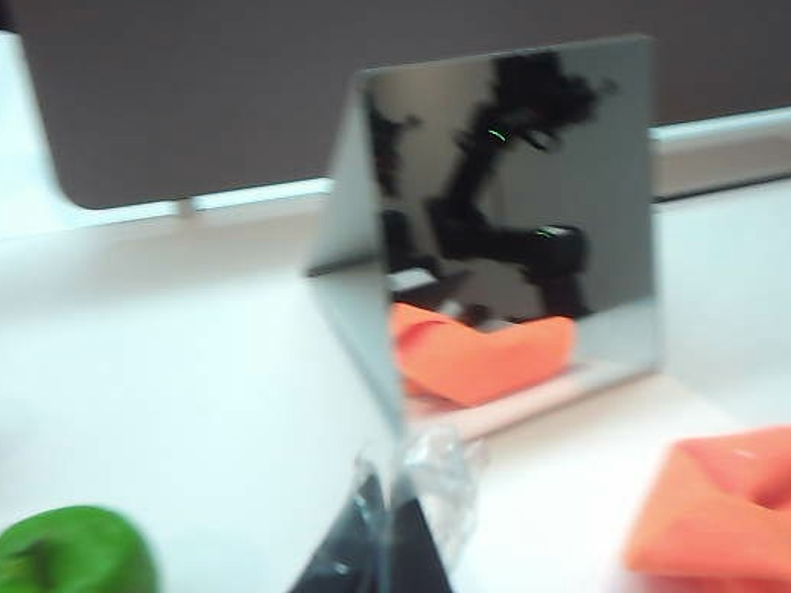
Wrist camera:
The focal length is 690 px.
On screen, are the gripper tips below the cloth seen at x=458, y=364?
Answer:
yes
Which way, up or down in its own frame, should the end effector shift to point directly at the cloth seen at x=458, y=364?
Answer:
down
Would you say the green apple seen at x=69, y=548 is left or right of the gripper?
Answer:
left
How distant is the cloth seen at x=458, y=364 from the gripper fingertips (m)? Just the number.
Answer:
0.32
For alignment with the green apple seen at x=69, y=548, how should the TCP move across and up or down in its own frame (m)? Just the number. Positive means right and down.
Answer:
(-0.15, 0.17)
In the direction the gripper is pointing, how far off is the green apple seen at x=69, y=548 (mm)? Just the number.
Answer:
119
